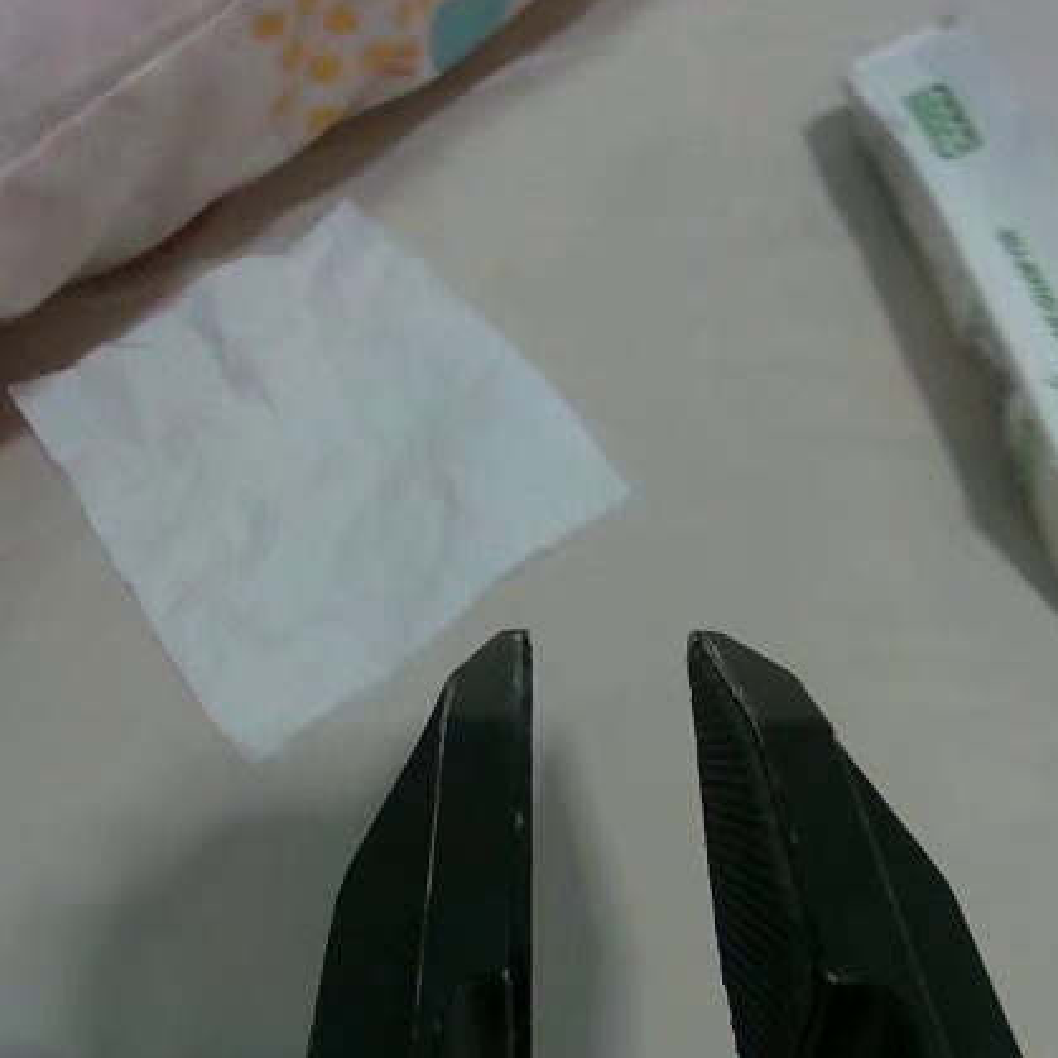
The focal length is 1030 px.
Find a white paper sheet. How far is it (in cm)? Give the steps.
Pixel: (314, 453)
Endpoints: (128, 581), (493, 332)
Size in pixels = √((493 − 128)² + (581 − 332)²) = 442 px
Actual size ≈ 9.9 cm
Depth = focal length × actual size ÷ size in pixels = 1030 × 9.9 ÷ 442 = 23.1 cm
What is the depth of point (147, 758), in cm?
20.0
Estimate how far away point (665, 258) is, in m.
0.257
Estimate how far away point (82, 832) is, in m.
0.194
